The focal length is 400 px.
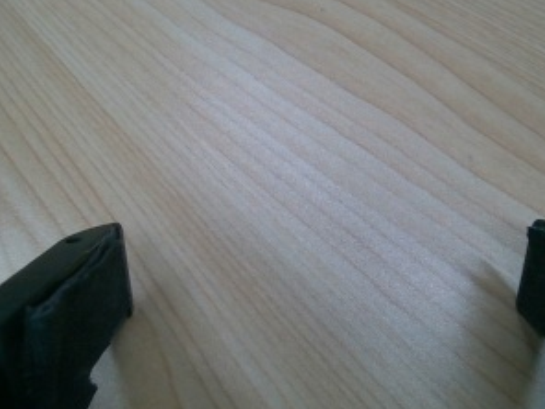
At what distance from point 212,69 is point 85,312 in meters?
0.090

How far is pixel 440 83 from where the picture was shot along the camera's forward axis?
0.414 feet

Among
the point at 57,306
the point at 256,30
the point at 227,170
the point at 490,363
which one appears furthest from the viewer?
the point at 256,30

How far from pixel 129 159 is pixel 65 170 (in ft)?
0.059

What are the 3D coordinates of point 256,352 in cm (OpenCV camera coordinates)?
(-0.3, 3.4, 9.1)

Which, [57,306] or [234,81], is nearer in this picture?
[57,306]

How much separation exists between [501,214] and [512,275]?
17 mm

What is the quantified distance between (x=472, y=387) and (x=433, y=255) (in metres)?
0.031

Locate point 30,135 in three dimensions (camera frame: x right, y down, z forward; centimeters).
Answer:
(-7.2, -2.1, 12.1)

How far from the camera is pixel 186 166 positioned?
4.51 inches

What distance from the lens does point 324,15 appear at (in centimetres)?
14.2

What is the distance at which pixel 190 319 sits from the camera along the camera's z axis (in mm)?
95

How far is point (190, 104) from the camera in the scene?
0.410ft

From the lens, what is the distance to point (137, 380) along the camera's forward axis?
8.9 cm

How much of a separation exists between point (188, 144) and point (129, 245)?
1.33 inches

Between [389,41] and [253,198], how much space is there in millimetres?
75

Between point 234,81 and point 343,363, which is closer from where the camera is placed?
point 343,363

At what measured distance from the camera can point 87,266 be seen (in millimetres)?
67

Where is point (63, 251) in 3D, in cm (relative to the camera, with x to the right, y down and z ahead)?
(-3.6, 0.8, 7.0)

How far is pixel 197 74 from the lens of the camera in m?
0.131

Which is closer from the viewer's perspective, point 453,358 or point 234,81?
point 453,358

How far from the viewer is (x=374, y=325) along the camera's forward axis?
0.093 metres

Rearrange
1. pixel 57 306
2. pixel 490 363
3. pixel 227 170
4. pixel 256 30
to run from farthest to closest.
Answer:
pixel 256 30
pixel 227 170
pixel 490 363
pixel 57 306
